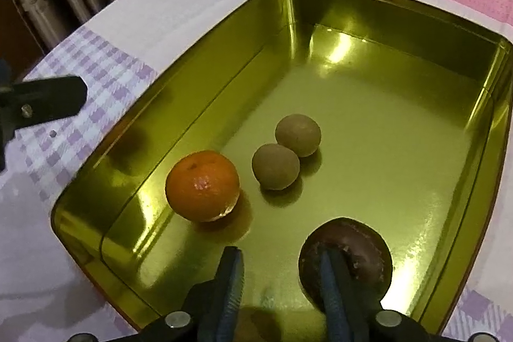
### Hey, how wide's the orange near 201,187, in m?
The orange near 201,187: about 0.037 m.

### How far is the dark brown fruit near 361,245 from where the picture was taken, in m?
Looks like 0.124 m.

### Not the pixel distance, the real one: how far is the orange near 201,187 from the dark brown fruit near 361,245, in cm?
I get 7.6 cm.

